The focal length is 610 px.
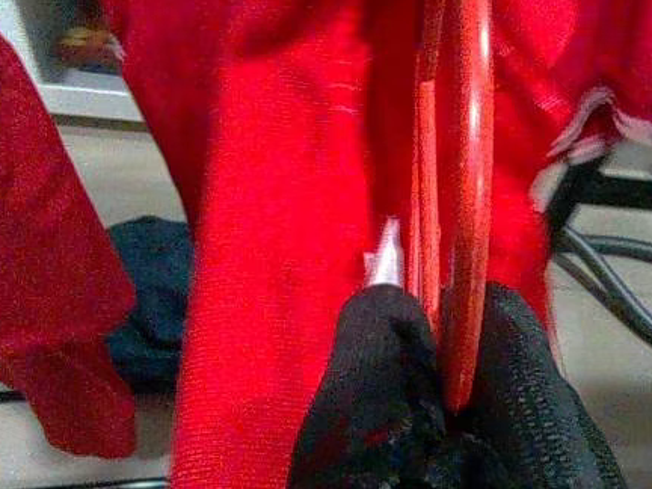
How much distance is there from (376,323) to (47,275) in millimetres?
336

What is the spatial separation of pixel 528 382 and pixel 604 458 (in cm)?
1.0

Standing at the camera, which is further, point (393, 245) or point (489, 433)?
point (393, 245)

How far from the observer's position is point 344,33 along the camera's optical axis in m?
0.171

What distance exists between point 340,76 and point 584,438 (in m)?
0.134

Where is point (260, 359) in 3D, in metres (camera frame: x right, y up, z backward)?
(-0.014, -0.025, -0.132)

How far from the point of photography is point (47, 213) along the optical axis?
0.350 m

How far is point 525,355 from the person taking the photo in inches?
2.62

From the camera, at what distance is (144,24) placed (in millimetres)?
434

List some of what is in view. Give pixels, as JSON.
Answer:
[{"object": "red hanger", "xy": [462, 181]}]

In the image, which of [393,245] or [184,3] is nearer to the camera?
[393,245]

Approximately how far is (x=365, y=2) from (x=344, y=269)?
0.238 ft

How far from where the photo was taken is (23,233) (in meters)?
0.347

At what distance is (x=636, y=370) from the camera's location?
3.049 feet

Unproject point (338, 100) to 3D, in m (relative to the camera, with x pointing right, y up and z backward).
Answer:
(0.004, 0.040, -0.173)

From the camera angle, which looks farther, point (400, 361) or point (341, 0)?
point (341, 0)

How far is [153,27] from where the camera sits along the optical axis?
43.7 cm

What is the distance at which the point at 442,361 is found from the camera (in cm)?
6.8
